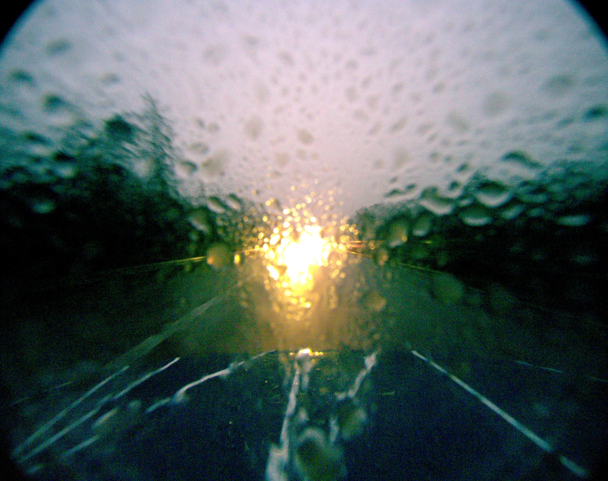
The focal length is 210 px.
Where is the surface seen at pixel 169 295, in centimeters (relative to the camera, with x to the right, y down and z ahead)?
(-452, 176, 713)

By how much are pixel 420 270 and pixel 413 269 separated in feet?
2.43

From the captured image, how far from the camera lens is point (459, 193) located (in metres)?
57.9

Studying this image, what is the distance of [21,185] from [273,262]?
92.5 feet

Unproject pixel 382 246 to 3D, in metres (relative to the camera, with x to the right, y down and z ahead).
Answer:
(7.12, 0.30, 19.62)

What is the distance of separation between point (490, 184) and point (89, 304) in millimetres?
82826

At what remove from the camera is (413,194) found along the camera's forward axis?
66869 millimetres

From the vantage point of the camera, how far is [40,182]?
21.4m

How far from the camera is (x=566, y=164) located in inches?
2216

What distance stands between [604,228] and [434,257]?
2830 cm

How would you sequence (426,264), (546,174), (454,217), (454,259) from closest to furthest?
(454,259) < (426,264) < (546,174) < (454,217)

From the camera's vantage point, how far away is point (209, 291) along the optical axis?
755 cm

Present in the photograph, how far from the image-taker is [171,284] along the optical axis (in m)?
9.20

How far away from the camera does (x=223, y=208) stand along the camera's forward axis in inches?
2047

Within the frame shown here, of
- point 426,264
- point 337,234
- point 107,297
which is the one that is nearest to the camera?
point 337,234

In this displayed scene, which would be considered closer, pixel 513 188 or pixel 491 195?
pixel 491 195

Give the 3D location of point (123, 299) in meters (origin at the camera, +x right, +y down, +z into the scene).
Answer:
(-5.83, 1.81, 6.85)

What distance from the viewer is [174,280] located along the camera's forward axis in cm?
1020

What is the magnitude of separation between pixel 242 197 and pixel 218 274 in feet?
237

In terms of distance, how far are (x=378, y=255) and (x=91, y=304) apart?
16.4 m

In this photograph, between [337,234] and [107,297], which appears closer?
[337,234]

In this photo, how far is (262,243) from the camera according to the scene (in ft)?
164

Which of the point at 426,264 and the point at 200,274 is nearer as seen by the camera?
the point at 426,264
